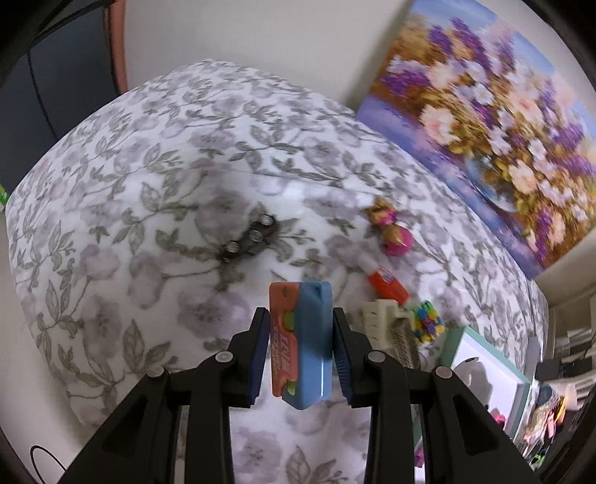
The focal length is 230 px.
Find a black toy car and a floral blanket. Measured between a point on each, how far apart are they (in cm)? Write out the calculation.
Black toy car: pixel (261, 232), depth ≈ 22.0 cm
Floral blanket: pixel (121, 220), depth ≈ 21.8 cm
Difference in the image plane ≈ 18.3 cm
Depth difference = 22.0 − 21.8 = 0.2 cm
Straight-line distance = √(difference in the image plane² + depth difference²) = √(18.3² + 0.2²) = 18.3 cm
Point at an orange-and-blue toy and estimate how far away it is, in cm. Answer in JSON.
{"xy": [301, 308], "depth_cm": 10.5}
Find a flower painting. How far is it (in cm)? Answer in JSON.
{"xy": [427, 89], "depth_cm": 28.1}
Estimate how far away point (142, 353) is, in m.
0.17
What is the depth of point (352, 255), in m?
0.26
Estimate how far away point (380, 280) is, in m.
0.24
